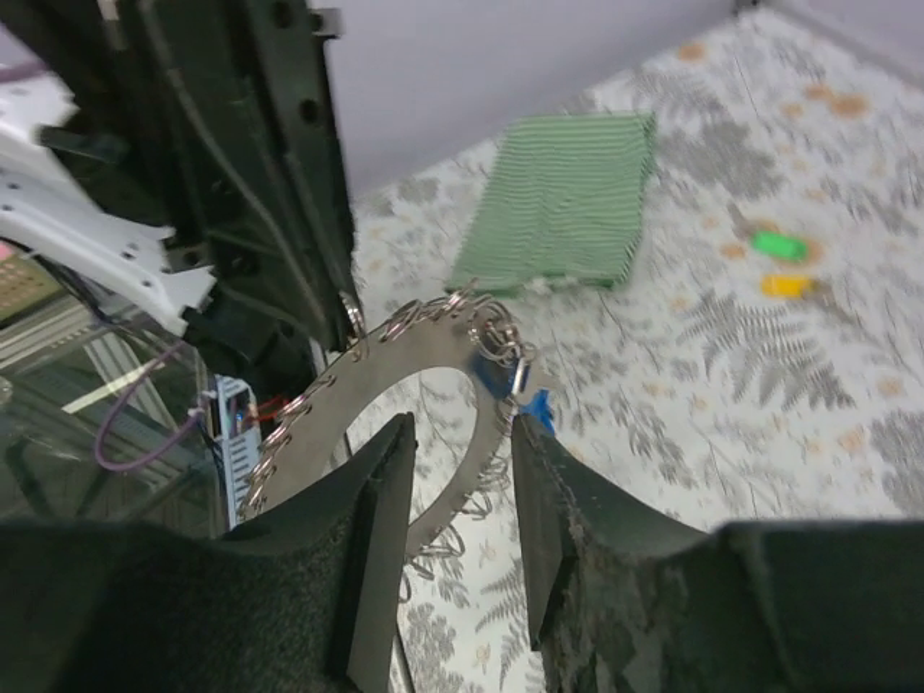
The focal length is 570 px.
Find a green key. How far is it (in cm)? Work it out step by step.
Position in the image: (781, 246)
Edge pixels: (753, 238), (805, 253)
Size in the image = √((805 - 753)² + (253 - 238)²) = 54 px
Physical size ≈ 4.8 cm
Distance = focal length · physical size / size in the image = 570 · 4.8 / 54 = 50.7 cm
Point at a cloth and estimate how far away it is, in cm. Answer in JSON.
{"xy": [562, 202], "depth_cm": 63.8}
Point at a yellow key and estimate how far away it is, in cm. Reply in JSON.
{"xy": [787, 285], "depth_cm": 51.3}
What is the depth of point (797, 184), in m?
0.57
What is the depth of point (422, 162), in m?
0.79
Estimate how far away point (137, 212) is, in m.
0.33
